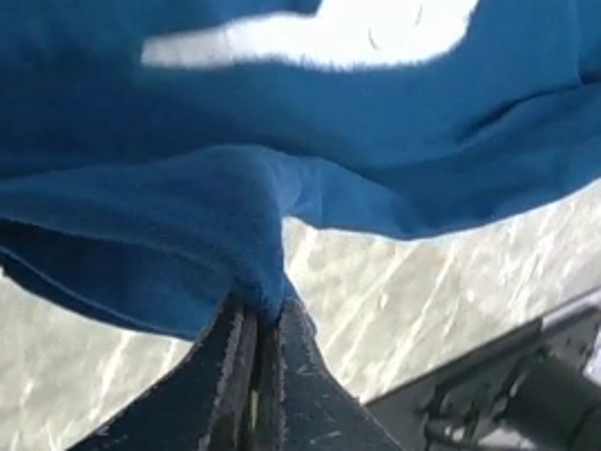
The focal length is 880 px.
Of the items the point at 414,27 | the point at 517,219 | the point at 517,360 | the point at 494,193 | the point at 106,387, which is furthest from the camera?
the point at 517,360

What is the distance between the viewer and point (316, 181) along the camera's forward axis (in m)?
0.38

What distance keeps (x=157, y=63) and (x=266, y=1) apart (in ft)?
0.16

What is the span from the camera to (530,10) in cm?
44.1

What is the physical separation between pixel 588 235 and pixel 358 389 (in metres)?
0.23

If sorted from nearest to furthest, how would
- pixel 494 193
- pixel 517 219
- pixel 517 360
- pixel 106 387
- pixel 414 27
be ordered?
pixel 106 387 → pixel 414 27 → pixel 494 193 → pixel 517 219 → pixel 517 360

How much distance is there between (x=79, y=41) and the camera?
10.96 inches

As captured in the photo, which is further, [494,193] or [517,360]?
[517,360]

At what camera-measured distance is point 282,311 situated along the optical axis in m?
0.14

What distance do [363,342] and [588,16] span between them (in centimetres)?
22.0

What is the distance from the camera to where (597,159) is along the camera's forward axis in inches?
17.26

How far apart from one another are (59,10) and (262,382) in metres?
0.20

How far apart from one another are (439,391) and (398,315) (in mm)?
95

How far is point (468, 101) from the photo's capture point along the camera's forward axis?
1.449 ft

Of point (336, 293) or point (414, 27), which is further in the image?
point (336, 293)

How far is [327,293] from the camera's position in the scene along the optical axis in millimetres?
440

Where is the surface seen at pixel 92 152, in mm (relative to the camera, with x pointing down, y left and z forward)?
(-25, 72, 303)

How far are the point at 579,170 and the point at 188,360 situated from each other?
0.36m

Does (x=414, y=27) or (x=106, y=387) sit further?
(x=414, y=27)

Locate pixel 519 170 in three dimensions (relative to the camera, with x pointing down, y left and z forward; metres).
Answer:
(-0.028, -0.110, 0.439)

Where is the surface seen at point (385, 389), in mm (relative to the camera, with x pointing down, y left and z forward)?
(98, -51, 524)

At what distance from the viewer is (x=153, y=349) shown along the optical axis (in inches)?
14.74

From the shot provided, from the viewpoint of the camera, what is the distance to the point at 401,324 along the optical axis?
0.50 meters
